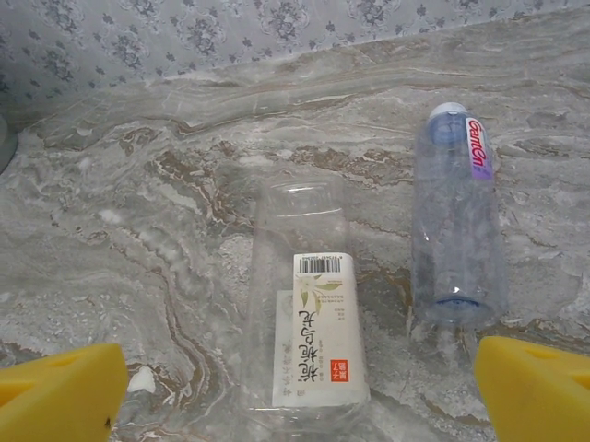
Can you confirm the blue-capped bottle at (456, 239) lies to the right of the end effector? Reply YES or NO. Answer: YES
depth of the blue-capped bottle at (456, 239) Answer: 215 mm
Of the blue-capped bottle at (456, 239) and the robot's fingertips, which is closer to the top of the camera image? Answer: the blue-capped bottle at (456, 239)
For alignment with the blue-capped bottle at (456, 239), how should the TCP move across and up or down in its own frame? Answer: 96 mm right, 30 mm down
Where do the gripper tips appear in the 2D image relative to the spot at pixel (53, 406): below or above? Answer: above
